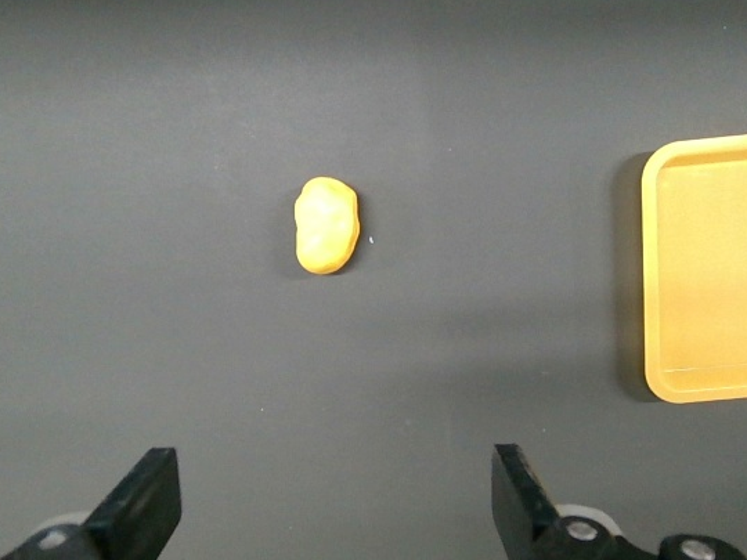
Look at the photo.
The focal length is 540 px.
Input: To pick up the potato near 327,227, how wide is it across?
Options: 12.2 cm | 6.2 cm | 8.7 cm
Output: 6.2 cm
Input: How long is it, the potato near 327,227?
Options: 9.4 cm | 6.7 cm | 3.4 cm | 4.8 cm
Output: 9.4 cm
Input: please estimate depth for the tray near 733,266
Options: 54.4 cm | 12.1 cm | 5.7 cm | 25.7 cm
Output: 54.4 cm
